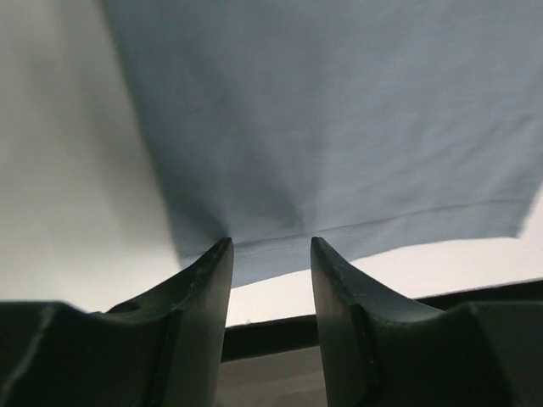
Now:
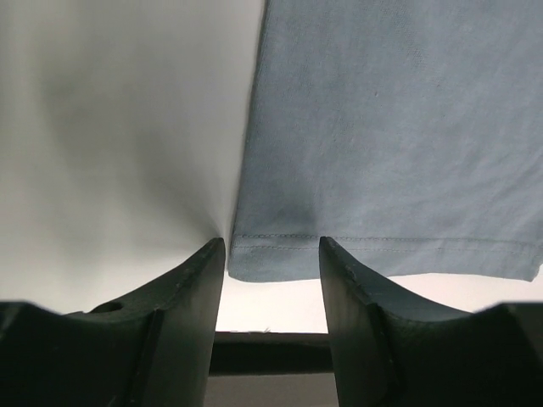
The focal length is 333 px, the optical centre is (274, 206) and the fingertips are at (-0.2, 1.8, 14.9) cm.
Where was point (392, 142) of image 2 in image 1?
[314, 138]
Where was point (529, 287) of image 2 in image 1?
[520, 245]
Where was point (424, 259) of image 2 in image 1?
[391, 237]
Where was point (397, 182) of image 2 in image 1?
[334, 174]
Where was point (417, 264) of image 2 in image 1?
[384, 242]
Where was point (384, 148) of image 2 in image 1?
[307, 146]
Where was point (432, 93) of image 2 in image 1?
[342, 80]
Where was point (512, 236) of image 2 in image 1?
[486, 197]
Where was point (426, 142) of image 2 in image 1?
[354, 129]
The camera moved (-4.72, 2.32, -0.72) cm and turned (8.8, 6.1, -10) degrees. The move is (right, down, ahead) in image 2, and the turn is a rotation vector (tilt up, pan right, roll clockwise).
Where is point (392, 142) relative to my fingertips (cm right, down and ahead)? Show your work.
Match in image 1: (314, 138)
Lens distortion: small
Corrected for the turn = (314, 138) rotated by (-8.8, -6.1, 10) degrees = (285, 195)
Parallax in x = 285 - 392 = -107 px
Pixels from centre = 285 - 274 = 11 px
Depth = (focal length · move right - pixels from centre · move ahead) / parallax = (333 · (-4.72) - 11 · (-0.72)) / (-107) = (-1571.76 - (-7.92)) / (-107) = -1563.84 / (-107) = 14.6 cm
Right of the camera = (x - centre x) · depth / focal length = (392 - 274) · 14.6 / 333 = 5.2 cm
Down from the camera = (y - centre y) · depth / focal length = (142 - 206) · 14.6 / 333 = -2.8 cm
From the fingertips = (right, down, depth) - fingertips = (5.2, -2.8, 14.6) - (-0.2, 1.8, 14.9) = (5.4, -4.6, -0.3) cm
Between the fingers? no
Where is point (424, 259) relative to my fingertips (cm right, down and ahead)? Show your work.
Match in image 1: (391, 237)
Lens distortion: small
Corrected for the turn = (391, 237) rotated by (-8.8, -6.1, 10) degrees = (344, 305)
Parallax in x = 344 - 424 = -80 px
Pixels from centre = 344 - 274 = 70 px
Depth = (focal length · move right - pixels from centre · move ahead) / parallax = (333 · (-4.72) - 70 · (-0.72)) / (-80) = (-1571.76 - (-50.4)) / (-80) = -1521.36 / (-80) = 19.0 cm
Right of the camera ≈ 8.7 cm
Down from the camera ≈ 3.1 cm
From the fingertips = (right, down, depth) - fingertips = (8.7, 3.1, 19.0) - (-0.2, 1.8, 14.9) = (8.9, 1.3, 4.1) cm
Between the fingers? no
